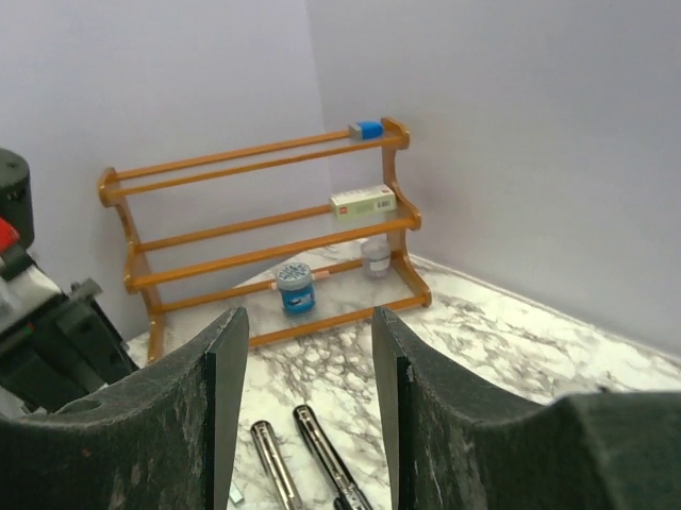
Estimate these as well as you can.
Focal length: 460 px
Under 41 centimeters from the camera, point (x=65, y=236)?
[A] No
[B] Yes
A
